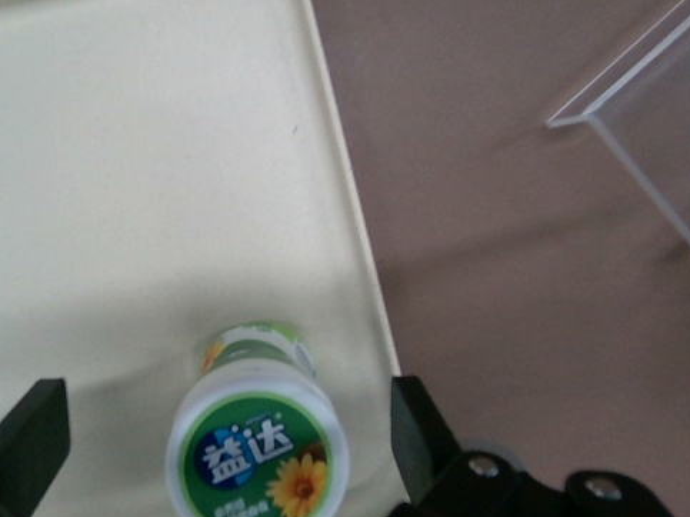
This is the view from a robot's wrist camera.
Q: The cream tray at (63, 136): still ahead of the fingertips after they advance 0.05 meters in the direction they face? Yes or no?
A: Yes
Q: Please estimate the fingertips' distance from the green gum at (256, 450). Answer in a sentence.
A: The Euclidean distance from the gripper fingertips to the green gum at (256, 450) is 0.023 meters.
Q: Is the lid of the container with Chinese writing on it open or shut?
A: The lid is shut.
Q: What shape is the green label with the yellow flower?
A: Round, like a circle
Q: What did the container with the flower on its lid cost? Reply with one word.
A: Unknown
Q: Relative to the gripper's current aim, how far over and up or down is the cream tray at (63, 136)? Answer in a sentence.
A: Lining the jaws up with the cream tray at (63, 136) requires a translation of 0.082 meters to the left and 0.067 meters up.
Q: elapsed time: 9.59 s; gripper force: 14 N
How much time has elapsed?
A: The elapsed time is 9.59 s.
